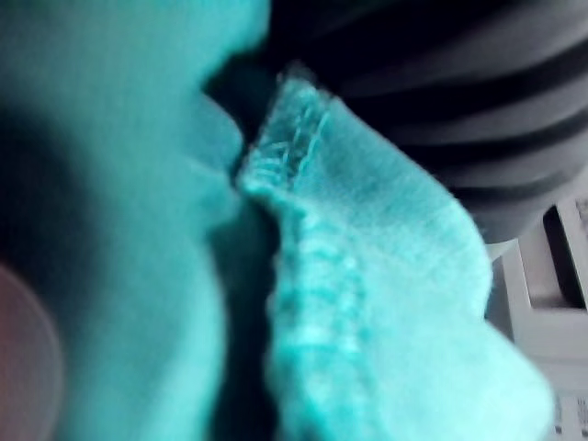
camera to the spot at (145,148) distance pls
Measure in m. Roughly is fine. 0.04 m.
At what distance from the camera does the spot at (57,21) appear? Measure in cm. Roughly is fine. 3 cm.
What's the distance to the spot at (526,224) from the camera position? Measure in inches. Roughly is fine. 3 in.
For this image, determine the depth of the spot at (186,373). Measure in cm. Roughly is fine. 3 cm.
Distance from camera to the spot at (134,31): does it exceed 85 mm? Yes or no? No.
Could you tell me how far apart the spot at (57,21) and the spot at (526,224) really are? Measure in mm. 117 mm.
